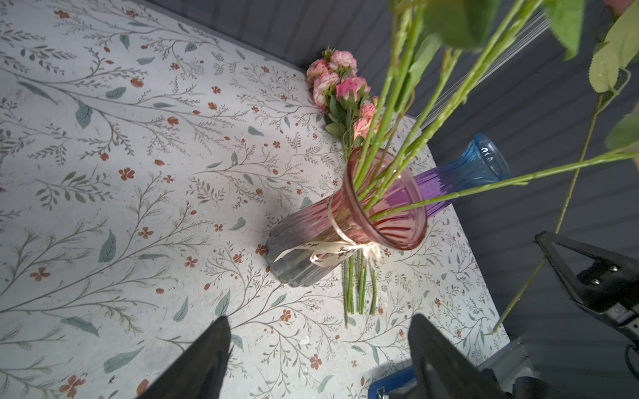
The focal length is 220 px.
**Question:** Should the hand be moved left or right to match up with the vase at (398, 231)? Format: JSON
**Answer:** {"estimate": "right"}

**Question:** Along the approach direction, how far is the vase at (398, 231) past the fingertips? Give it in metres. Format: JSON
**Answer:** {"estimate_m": 0.119}

